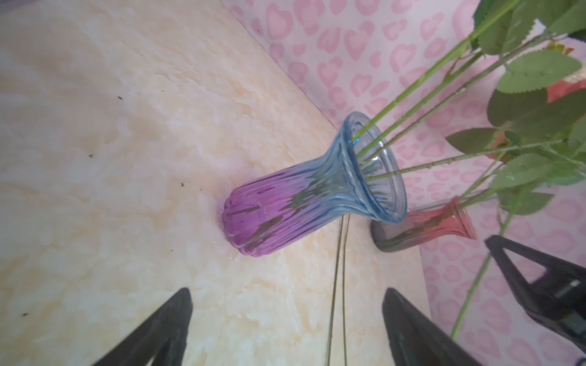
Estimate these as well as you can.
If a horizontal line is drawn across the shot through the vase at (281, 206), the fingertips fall below it.
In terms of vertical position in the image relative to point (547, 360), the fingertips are further up.
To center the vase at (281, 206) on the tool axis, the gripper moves 0.2 cm to the left and 3.6 cm down.
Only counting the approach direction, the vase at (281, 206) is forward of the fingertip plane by 13.0 cm.
